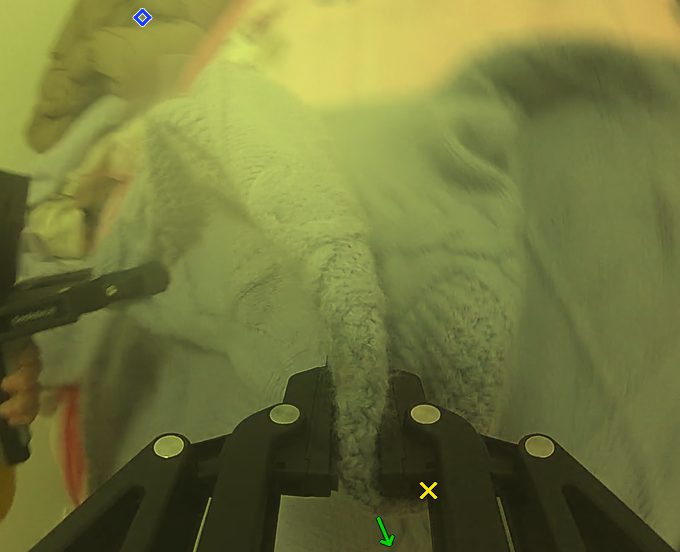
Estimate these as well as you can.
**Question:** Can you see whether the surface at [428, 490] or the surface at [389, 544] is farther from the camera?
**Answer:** The surface at [389, 544]

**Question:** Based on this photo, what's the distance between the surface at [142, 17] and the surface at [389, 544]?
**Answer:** 26.4 in

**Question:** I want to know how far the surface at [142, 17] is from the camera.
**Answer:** 16.0 in

